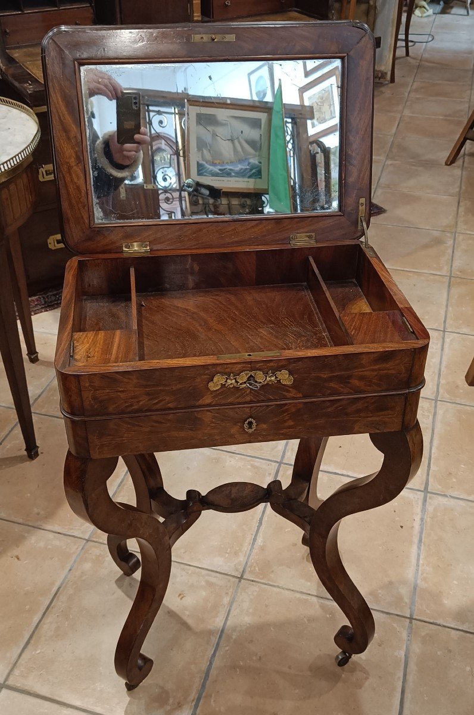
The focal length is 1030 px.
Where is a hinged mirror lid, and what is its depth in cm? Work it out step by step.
Pixel: (211, 136)
Opposite edges: (54, 139), (371, 130)
Size in the image = sqrt((371 - 54)^2 + (139 - 130)^2) = 317 px
Real size ≈ 50.0 cm
Depth = focal length * real size / size in the image = 1030 * 50.0 / 317 = 162.5 cm
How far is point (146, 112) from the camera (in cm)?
161.4
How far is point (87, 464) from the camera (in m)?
1.474
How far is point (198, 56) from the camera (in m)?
1.582
